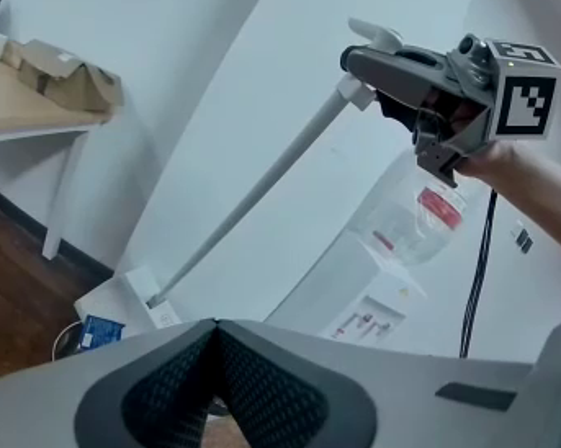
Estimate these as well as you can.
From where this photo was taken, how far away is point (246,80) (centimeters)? 53.8
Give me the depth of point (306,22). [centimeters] 50.2
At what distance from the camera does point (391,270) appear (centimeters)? 80.0
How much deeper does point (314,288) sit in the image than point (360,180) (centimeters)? 29.3
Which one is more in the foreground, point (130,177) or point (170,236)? point (170,236)
